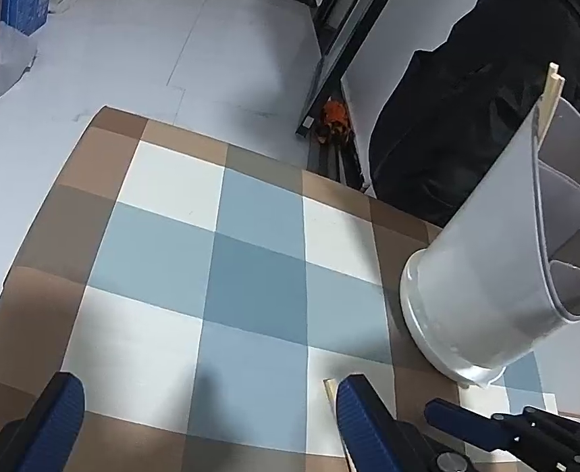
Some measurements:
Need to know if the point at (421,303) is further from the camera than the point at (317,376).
Yes
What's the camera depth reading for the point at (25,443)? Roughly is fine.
61 mm
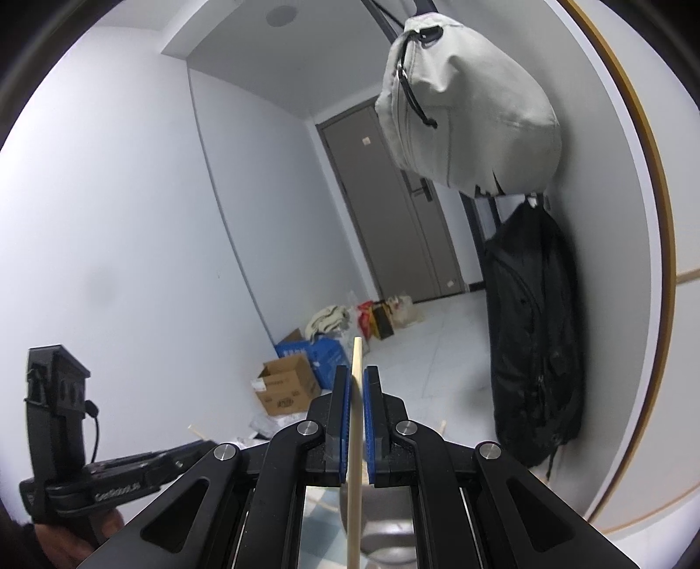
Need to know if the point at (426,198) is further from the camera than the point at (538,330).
Yes
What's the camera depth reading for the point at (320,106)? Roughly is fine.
2217 mm
